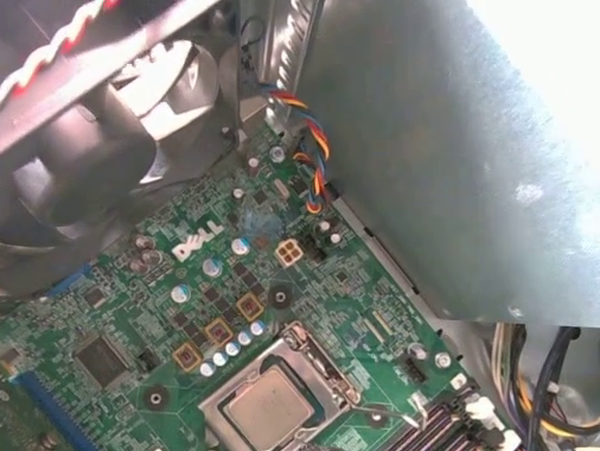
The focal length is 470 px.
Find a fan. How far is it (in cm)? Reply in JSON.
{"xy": [120, 124], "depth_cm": 11.8}
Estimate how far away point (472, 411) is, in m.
0.22
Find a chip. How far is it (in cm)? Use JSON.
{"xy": [99, 356], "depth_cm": 21.7}
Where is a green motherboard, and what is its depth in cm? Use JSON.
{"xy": [161, 386], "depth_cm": 22.0}
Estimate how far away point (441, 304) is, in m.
0.23
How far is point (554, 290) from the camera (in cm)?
14.3
